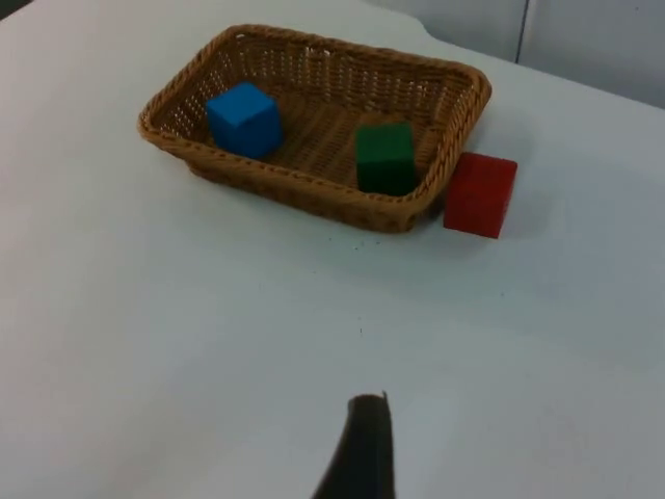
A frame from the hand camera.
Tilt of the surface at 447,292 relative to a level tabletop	0°
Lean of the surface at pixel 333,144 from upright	89°
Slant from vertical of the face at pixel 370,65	19°
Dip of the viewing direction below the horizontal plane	50°
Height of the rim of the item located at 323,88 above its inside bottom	5.6cm
